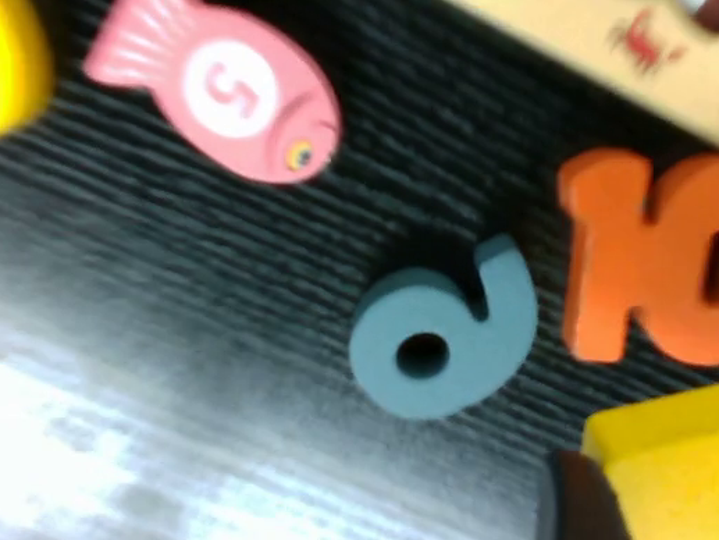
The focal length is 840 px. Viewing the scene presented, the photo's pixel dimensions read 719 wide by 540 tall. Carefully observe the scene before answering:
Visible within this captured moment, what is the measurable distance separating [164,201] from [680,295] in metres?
0.10

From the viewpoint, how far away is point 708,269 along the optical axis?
0.17 m

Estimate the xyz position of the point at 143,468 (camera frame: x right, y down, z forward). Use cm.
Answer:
(-4.7, 4.4, 18.6)

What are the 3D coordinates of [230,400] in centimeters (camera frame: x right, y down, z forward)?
(-2.8, 2.8, 17.9)

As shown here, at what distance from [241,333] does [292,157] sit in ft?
0.15

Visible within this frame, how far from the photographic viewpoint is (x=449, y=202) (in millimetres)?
162

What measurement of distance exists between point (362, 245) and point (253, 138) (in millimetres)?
34

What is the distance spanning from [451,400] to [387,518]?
0.04 m

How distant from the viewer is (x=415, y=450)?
18.3 centimetres

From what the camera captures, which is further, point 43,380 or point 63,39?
point 43,380

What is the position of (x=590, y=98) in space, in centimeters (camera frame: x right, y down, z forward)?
(4.2, -3.1, 15.3)

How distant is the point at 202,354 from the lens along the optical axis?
0.18m

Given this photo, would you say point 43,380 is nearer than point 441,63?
No

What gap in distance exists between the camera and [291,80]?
14.0cm

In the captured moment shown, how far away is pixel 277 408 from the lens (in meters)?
0.18

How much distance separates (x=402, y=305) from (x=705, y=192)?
5.9 centimetres

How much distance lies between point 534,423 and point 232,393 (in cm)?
6.5

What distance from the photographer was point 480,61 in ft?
0.50

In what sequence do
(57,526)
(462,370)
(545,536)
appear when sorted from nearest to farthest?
(545,536)
(462,370)
(57,526)

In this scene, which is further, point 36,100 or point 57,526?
point 57,526

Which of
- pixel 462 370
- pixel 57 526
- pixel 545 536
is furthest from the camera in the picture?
pixel 57 526

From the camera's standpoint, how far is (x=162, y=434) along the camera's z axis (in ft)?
0.60

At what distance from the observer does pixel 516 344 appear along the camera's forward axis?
161mm
